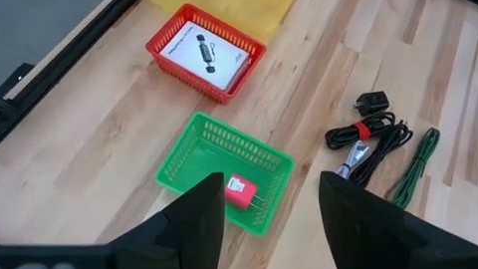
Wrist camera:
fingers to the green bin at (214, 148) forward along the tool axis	34.8 cm
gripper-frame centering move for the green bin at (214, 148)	Left 5.9 cm, then down 13.5 cm
